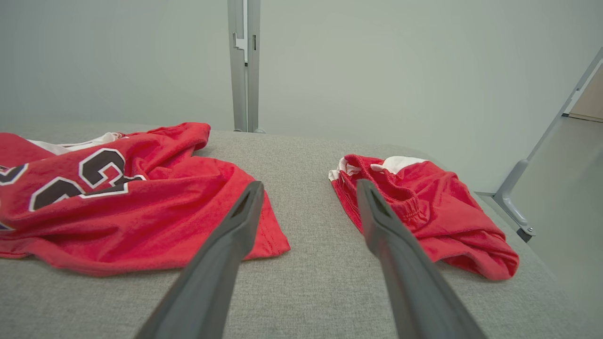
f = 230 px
Query: Point to any garment, then give the depth in m.
Result: (118, 207), 0.197 metres
Query: Tell which is farther away: the point at (400, 282) or the point at (225, 98).
Result: the point at (225, 98)
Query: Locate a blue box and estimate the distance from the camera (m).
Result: I can't spot any blue box.
Query: How far is the point at (464, 172) from where the picture was taken in m?
Result: roughly 0.848 metres
